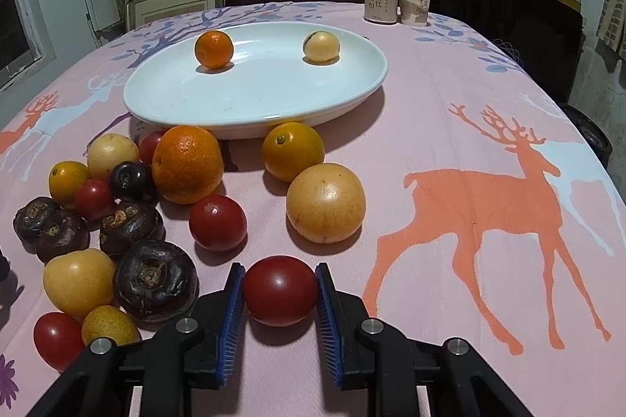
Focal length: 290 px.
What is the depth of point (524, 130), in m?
0.202
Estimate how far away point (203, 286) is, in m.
0.138
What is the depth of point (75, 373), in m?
0.051
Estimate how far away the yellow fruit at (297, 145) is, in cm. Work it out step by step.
Actual size: about 3.6 cm
Edges: (265, 165), (317, 133)
Size in pixels = sqrt((317 - 265)^2 + (165 - 133)^2) = 61 px
Distance from the camera = focal length * actual size / size in pixels = 290 * 3.6 / 61 = 17.1 cm
